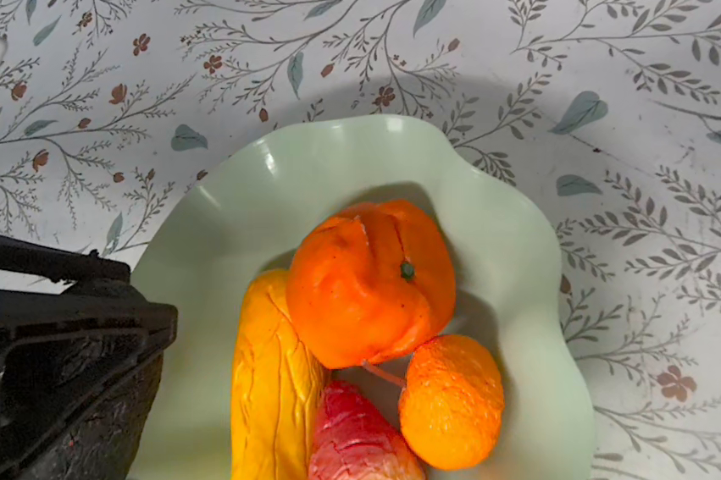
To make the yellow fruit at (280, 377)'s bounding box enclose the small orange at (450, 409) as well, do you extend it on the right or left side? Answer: right
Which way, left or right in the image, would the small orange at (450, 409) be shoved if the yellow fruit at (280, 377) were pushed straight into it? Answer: right
